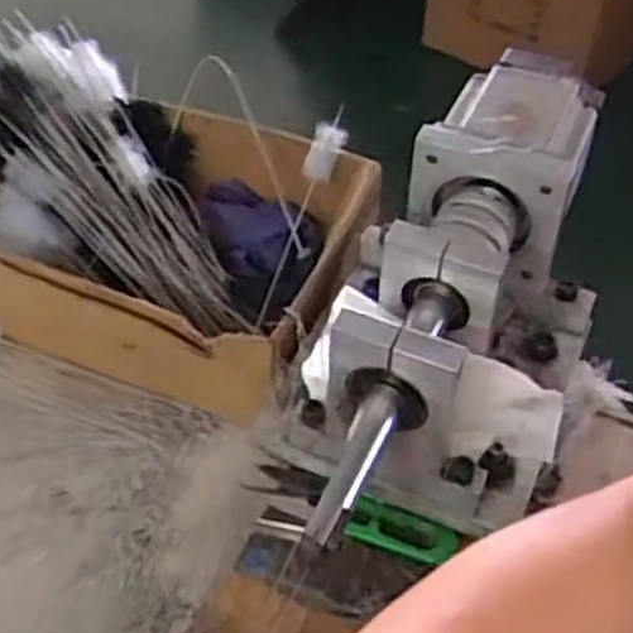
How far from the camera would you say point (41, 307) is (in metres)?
0.610

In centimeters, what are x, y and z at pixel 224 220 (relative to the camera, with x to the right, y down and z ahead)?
(-6.5, -6.8, 68.5)

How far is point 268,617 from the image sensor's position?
1.584ft

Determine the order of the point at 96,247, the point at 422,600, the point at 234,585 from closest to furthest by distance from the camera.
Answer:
the point at 422,600 < the point at 234,585 < the point at 96,247

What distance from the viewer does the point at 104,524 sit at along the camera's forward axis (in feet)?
1.859

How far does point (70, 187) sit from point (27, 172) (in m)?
0.038

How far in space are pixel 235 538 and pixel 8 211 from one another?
0.273 m

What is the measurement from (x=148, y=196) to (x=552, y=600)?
407 millimetres

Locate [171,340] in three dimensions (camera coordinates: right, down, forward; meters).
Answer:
(-0.085, 0.014, 0.570)

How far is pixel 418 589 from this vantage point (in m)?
0.350

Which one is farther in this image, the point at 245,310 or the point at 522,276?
the point at 245,310

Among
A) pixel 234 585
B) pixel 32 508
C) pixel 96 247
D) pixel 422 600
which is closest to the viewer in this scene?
pixel 422 600

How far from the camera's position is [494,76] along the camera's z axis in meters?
0.579

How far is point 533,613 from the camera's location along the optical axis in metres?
0.340

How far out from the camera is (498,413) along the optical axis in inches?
20.53

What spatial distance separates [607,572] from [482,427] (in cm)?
17.5

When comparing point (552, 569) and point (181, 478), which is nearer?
point (552, 569)

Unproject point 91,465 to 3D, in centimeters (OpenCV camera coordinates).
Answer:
(-13.6, 9.0, 58.9)

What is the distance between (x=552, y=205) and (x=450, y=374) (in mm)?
136

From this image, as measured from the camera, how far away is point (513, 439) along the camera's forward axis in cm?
52.5

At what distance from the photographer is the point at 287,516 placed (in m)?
0.529

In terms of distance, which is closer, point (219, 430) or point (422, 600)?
point (422, 600)

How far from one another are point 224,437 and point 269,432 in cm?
8.9
